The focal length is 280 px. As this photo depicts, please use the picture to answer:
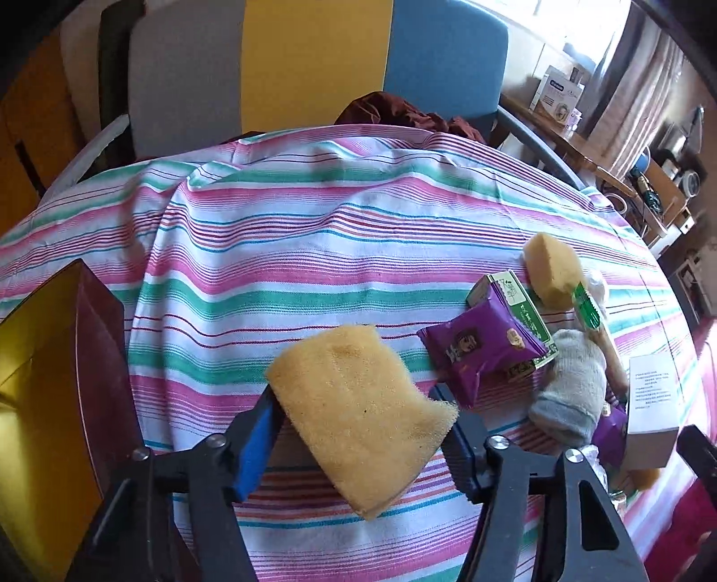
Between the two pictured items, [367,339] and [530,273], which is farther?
[530,273]

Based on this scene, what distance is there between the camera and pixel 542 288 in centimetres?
18.6

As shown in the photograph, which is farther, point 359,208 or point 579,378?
point 359,208

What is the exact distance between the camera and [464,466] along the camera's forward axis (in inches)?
2.87

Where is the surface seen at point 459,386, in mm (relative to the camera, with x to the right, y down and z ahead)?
(60, 43, 149)

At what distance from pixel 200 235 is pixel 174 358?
0.11 metres

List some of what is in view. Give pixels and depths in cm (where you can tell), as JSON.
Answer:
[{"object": "yellow sponge", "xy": [358, 412], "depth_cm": 9.8}, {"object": "grey sock", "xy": [573, 385], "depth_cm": 12.2}, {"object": "green carton", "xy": [515, 305], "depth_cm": 15.7}, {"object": "striped tablecloth", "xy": [291, 251], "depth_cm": 18.0}, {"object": "purple snack packet", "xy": [479, 345], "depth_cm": 13.5}, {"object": "gold-lined open box", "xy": [45, 381]}]

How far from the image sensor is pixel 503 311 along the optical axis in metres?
0.14

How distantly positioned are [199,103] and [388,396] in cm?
82.9

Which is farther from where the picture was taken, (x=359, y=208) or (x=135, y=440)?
(x=359, y=208)

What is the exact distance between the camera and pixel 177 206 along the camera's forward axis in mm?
176

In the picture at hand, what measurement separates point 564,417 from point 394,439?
0.373 feet

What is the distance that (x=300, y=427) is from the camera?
0.10 meters

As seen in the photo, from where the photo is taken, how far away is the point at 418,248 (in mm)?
205

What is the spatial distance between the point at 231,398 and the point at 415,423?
0.316 ft

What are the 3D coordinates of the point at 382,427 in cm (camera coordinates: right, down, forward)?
(0.9, 4.2, 9.4)

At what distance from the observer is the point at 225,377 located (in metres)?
0.14

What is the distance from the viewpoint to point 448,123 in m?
0.40
